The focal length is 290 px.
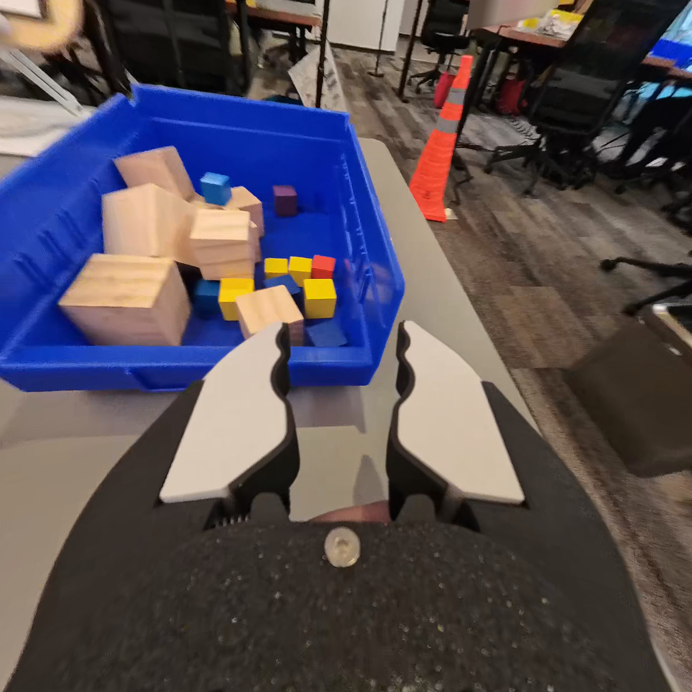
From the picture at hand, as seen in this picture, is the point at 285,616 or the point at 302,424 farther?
the point at 302,424

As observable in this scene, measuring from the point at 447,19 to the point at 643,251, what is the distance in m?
3.377

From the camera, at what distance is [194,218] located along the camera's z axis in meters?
0.239

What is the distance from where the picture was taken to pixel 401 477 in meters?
0.074

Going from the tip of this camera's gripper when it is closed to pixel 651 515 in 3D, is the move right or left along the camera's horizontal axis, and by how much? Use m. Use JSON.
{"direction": "right", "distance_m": 0.925}

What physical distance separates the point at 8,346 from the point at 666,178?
392.1 centimetres

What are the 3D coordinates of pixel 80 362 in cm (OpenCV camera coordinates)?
(-14.0, 0.9, 15.3)

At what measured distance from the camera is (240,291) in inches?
9.13

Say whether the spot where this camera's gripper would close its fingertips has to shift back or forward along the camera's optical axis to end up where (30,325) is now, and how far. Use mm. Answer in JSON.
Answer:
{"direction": "forward", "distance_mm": 19}

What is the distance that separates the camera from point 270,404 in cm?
8.2

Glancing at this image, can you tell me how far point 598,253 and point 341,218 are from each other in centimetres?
223.5

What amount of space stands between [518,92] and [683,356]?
4223 mm

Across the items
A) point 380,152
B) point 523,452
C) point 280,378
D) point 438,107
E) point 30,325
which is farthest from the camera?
point 438,107

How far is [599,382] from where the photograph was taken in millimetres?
1034

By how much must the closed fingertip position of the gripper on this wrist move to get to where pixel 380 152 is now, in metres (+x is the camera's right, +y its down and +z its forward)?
(0.063, -0.343, 0.387)

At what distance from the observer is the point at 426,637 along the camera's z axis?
0.040 meters

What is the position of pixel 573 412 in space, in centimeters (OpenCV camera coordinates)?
(84.1, 24.5, 107.1)

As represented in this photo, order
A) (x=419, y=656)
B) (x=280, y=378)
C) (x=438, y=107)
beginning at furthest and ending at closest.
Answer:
(x=438, y=107)
(x=280, y=378)
(x=419, y=656)

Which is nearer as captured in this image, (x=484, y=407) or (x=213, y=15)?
(x=484, y=407)

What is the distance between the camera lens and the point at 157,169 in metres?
0.243

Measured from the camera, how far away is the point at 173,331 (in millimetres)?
213

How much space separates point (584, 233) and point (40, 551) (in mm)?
2656

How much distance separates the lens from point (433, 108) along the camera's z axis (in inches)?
135.43

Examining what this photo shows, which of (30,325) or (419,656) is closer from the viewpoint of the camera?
(419,656)

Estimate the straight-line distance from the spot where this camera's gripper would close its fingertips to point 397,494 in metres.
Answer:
0.110

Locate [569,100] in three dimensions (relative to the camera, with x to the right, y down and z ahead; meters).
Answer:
(1.467, -1.616, 1.907)

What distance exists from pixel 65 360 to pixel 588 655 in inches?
8.47
